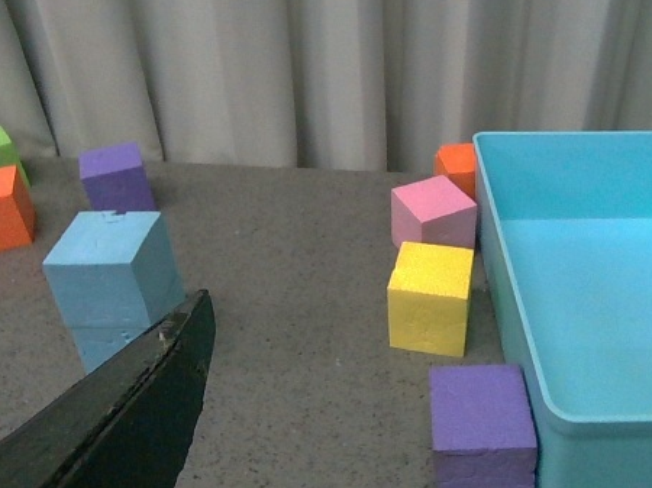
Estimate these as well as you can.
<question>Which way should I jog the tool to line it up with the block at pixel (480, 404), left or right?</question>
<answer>Right for the block at pixel (480, 404).</answer>
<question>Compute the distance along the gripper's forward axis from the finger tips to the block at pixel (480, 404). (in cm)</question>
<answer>Around 15.3 centimetres to go.</answer>
